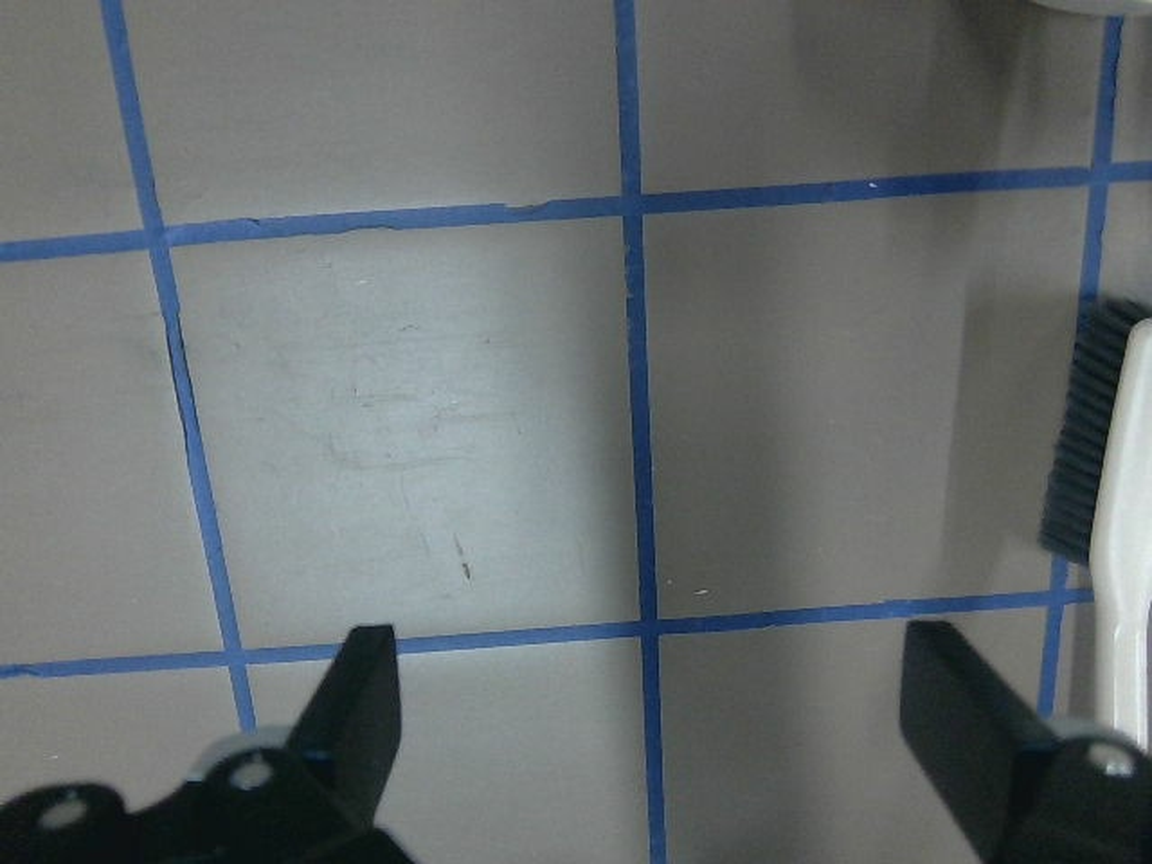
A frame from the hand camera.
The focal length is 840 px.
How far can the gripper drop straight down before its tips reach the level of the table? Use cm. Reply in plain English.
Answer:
The drop is 29.5 cm.
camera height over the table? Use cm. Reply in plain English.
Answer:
It's 43.8 cm up.
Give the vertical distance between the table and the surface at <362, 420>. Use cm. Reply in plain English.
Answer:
It's 0.0 cm up.
